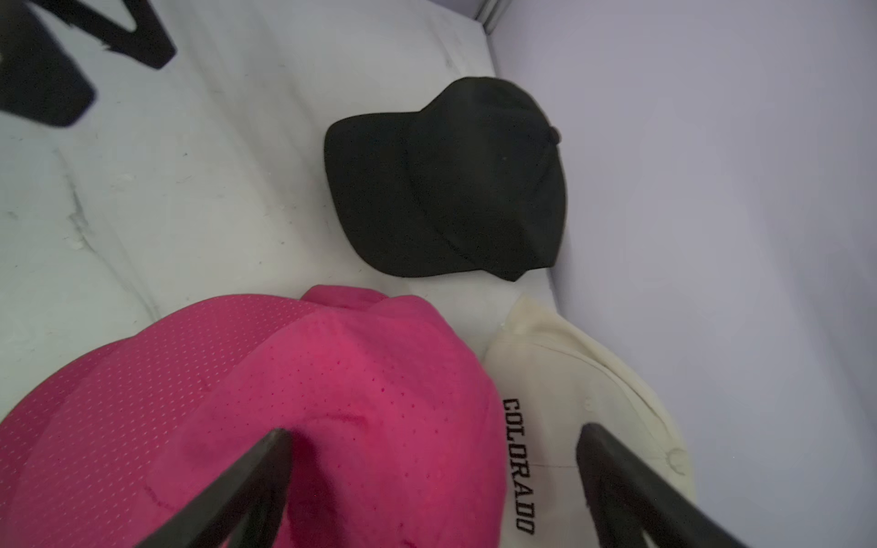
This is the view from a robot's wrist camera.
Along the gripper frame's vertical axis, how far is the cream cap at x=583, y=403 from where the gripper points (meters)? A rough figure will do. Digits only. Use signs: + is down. 0.10
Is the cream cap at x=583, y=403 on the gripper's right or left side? right
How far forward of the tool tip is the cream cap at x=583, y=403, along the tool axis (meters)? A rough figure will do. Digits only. 0.10
